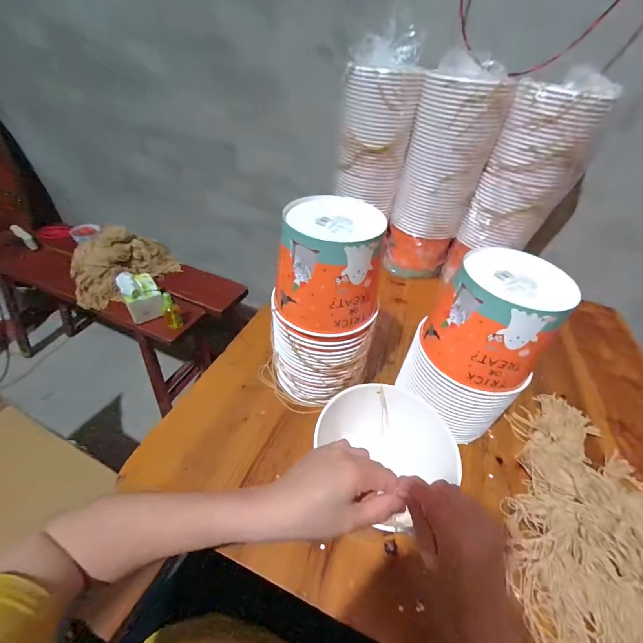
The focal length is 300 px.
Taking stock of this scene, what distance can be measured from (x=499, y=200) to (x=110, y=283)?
1.125 meters

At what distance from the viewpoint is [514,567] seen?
371mm

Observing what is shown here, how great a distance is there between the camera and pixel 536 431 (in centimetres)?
49.9

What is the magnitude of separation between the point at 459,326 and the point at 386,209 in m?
0.489

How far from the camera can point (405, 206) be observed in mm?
735

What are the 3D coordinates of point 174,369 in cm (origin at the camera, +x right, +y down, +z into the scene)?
(-53.7, 17.6, 108.8)

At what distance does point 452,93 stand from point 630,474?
71.7 centimetres

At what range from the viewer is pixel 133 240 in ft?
3.295

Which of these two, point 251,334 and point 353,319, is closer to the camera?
point 353,319

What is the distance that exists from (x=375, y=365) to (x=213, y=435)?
1.038 feet

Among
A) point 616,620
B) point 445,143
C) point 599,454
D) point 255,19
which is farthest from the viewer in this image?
point 255,19

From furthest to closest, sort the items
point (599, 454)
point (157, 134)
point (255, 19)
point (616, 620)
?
point (157, 134), point (255, 19), point (599, 454), point (616, 620)

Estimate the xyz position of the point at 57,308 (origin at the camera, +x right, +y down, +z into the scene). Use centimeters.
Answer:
(-111.1, -5.4, 125.3)

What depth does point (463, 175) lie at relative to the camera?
627mm

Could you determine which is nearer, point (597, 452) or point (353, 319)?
point (353, 319)

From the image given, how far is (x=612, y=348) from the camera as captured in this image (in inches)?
26.96

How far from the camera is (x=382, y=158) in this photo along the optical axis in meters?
0.666

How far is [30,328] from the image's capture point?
1205mm

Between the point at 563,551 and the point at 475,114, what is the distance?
70.0 cm

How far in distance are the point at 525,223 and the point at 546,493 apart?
1.737ft

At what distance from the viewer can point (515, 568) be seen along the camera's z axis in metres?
0.371

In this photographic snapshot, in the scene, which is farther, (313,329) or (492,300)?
(313,329)

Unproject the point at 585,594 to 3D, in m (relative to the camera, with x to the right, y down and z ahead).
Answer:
(0.308, 0.318, 0.347)
